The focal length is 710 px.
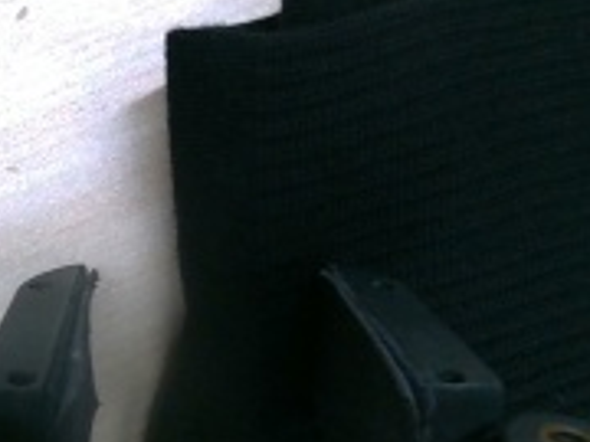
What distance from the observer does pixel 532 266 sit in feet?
0.352

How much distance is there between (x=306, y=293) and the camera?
0.097 m

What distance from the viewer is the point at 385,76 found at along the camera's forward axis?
102 mm

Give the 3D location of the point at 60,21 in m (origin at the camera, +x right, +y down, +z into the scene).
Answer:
(-0.036, -0.031, 0.108)

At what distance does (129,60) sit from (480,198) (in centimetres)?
5.6

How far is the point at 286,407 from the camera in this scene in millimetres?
94

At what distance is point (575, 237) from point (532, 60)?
0.084ft

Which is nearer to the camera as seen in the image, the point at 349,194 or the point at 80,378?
the point at 80,378

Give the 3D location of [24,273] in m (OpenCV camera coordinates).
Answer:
(-0.041, 0.008, 0.102)

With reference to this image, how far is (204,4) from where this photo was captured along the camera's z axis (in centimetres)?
11.9

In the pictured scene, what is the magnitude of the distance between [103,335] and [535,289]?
2.45 inches

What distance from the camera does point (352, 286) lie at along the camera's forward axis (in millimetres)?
92

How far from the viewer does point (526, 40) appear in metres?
0.111

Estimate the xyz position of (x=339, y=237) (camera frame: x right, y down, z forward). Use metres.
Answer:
(0.005, 0.002, 0.098)

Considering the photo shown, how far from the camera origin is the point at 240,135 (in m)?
0.095

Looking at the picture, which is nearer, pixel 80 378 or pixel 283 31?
pixel 80 378

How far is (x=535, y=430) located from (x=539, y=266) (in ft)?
0.124

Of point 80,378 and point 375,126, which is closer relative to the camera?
point 80,378

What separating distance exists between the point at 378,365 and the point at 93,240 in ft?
0.163

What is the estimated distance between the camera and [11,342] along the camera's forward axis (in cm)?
7.2

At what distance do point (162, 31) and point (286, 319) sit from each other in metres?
0.052
